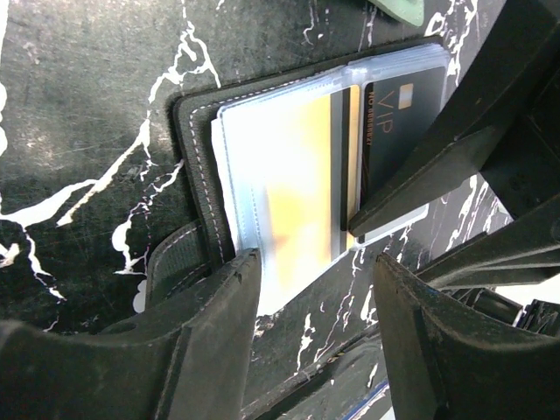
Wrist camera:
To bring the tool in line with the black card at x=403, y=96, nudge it right.
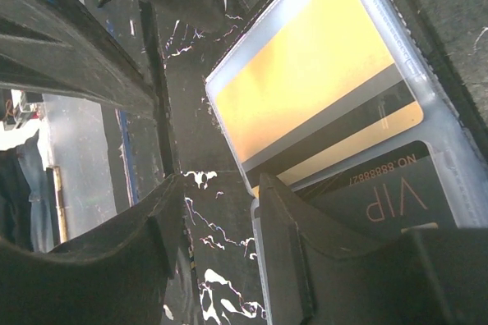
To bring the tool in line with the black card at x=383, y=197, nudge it right.
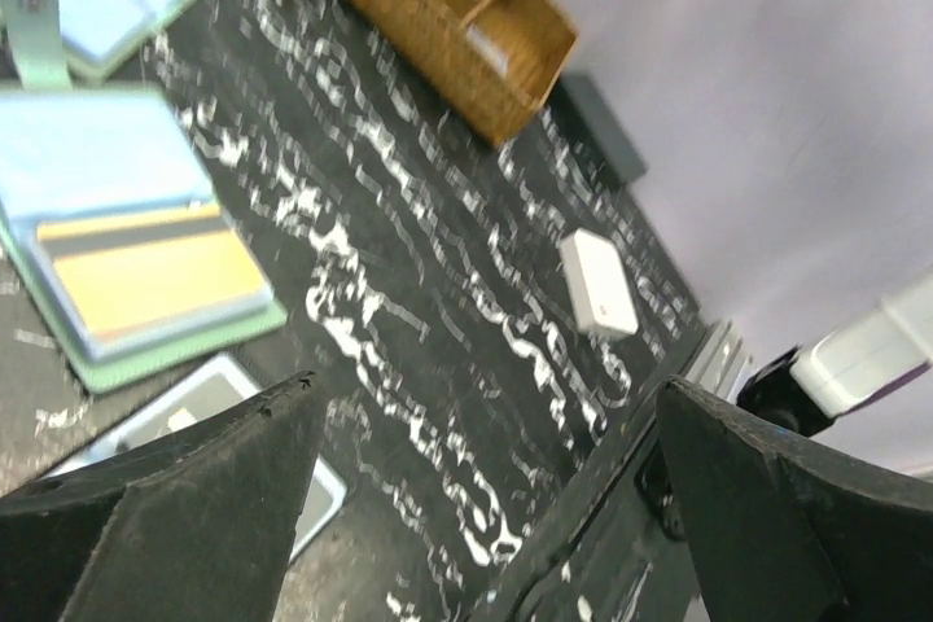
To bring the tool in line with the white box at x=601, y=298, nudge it right.
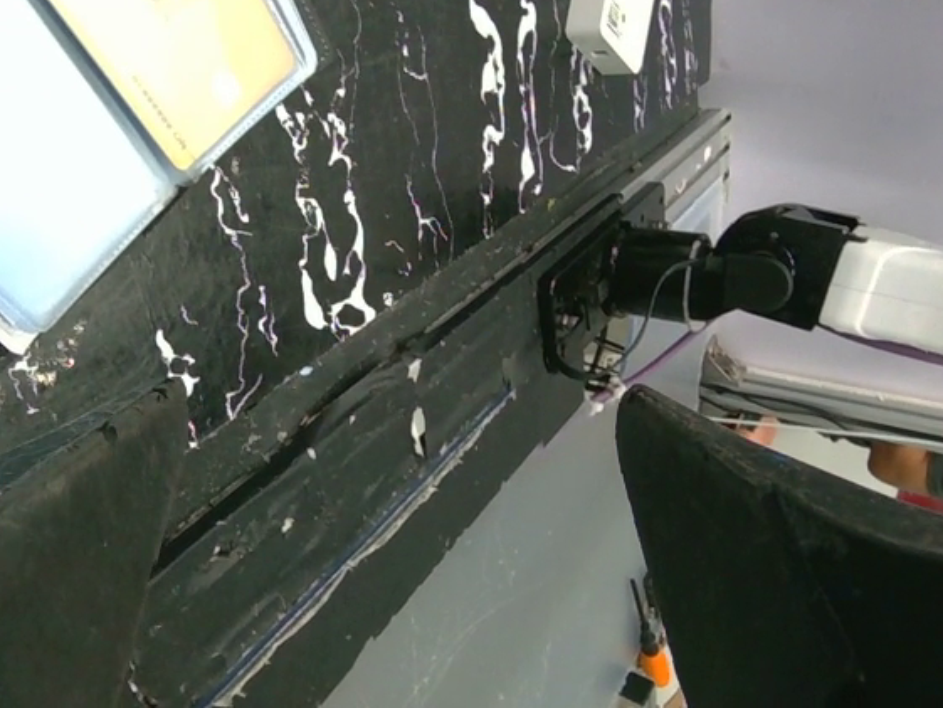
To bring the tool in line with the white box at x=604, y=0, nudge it right.
